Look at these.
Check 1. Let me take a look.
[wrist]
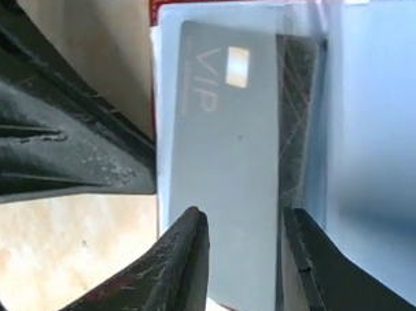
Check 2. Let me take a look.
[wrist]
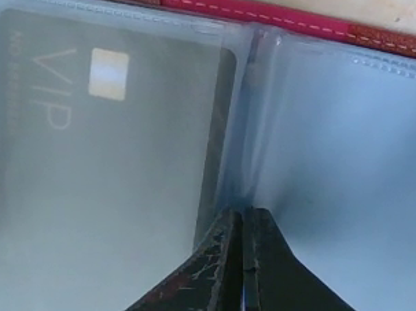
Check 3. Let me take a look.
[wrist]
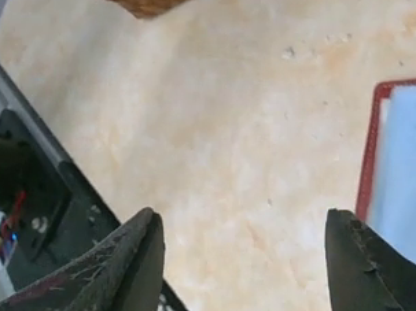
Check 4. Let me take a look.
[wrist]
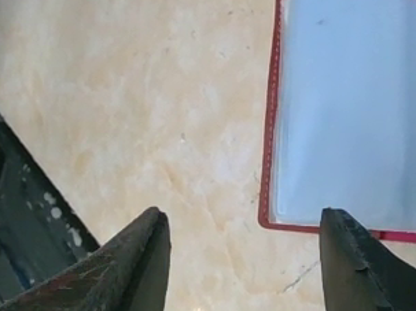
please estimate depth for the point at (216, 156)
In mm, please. 273mm
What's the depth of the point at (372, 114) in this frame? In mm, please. 193mm
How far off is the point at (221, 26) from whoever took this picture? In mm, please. 278mm
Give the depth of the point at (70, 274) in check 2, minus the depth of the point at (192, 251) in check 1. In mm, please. 45mm
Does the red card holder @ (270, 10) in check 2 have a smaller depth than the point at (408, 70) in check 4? Yes
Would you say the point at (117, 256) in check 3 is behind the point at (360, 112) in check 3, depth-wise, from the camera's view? No
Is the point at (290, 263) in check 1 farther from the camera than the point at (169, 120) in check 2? No
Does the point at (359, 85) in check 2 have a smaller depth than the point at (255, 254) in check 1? Yes
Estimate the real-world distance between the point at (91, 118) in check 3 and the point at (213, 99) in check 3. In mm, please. 160mm
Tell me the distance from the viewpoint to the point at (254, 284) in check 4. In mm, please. 245mm
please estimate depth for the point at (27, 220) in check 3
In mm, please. 536mm
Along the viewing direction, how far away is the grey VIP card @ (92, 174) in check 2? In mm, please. 153mm
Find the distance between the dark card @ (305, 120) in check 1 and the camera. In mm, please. 155mm
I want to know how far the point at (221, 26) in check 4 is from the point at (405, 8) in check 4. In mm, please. 108mm
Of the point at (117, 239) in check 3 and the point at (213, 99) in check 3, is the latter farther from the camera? Yes
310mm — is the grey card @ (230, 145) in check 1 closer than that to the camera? Yes
